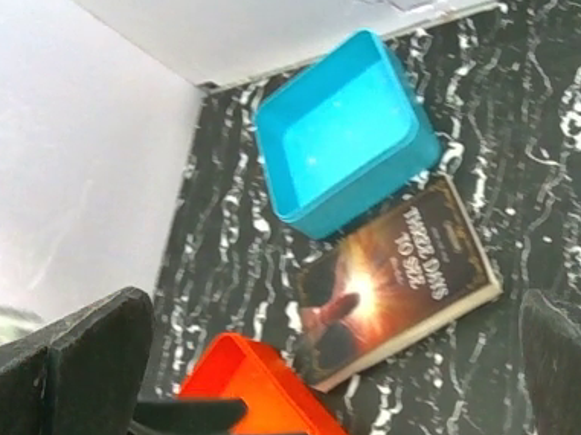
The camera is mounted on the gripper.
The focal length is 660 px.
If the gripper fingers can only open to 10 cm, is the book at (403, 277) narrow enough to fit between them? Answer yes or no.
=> no
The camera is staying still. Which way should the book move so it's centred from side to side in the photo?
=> left
